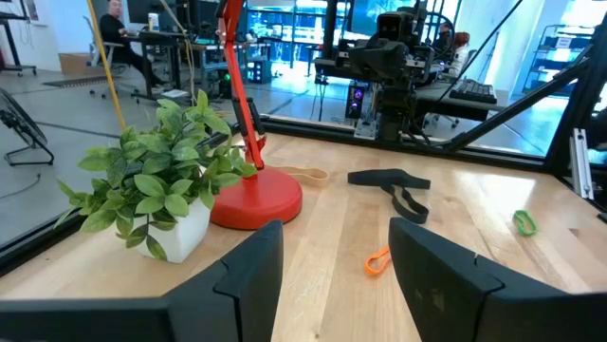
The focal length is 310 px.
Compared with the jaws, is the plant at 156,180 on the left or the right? left
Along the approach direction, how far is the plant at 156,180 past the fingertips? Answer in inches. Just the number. 5.6
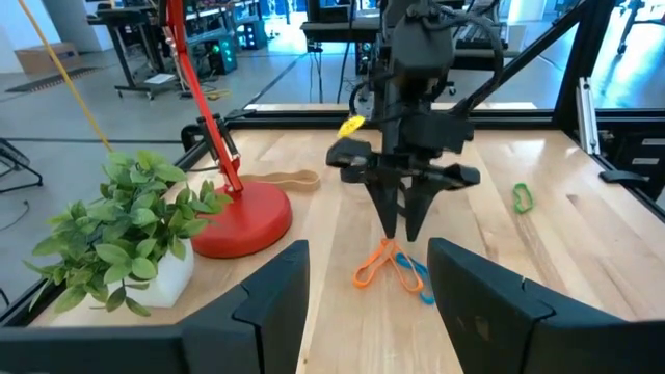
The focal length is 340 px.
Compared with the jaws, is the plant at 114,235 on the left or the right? left
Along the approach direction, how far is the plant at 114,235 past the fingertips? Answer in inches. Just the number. 6.1
